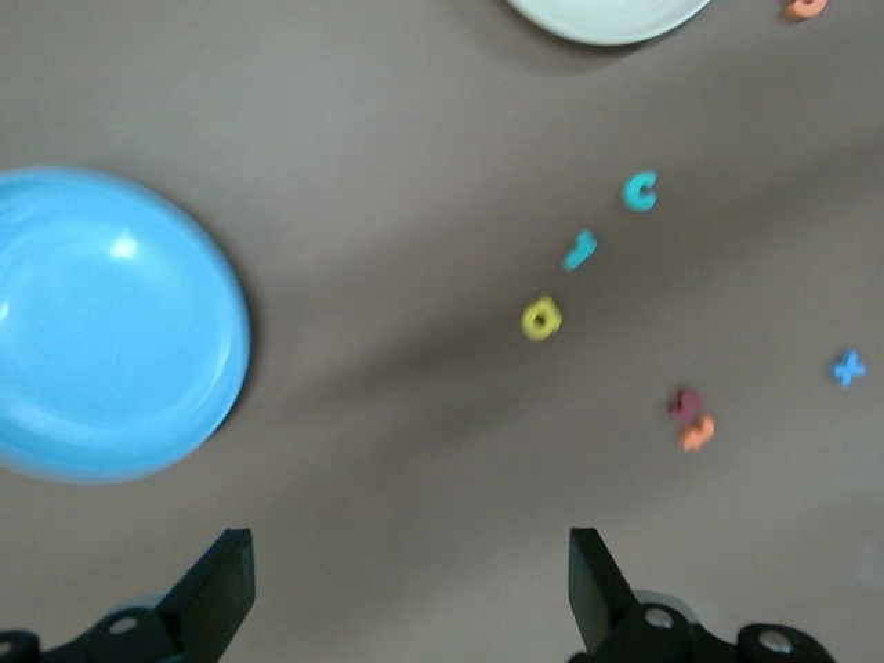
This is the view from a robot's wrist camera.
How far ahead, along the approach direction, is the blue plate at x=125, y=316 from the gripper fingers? approximately 19.3 cm
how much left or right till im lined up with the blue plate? 20.3 cm left
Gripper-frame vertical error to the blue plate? 5.9 cm up
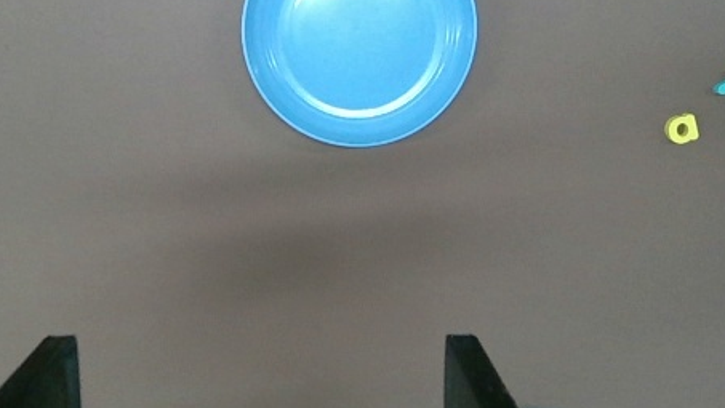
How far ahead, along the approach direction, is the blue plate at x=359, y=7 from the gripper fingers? approximately 38.6 cm
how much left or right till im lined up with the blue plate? 5.9 cm right
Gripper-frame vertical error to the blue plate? 12.2 cm up
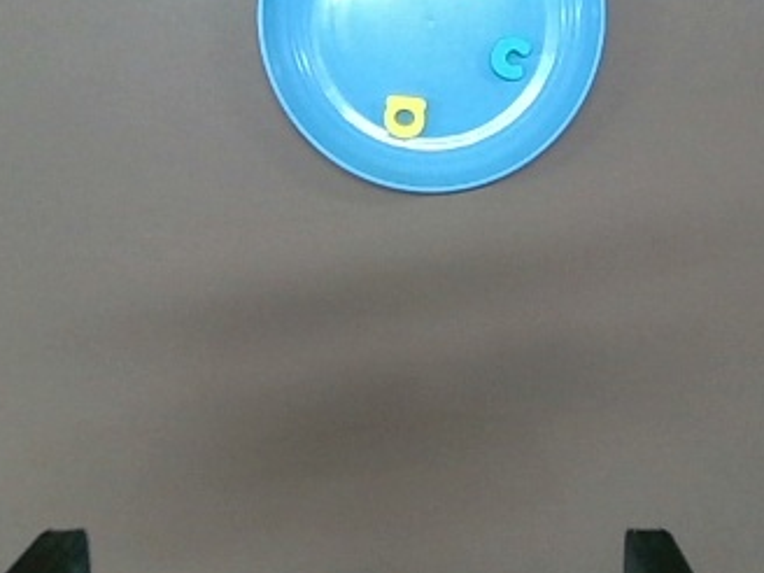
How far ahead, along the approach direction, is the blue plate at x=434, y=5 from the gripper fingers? approximately 38.1 cm
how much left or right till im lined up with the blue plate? 2.0 cm right
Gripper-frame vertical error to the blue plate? 14.8 cm up
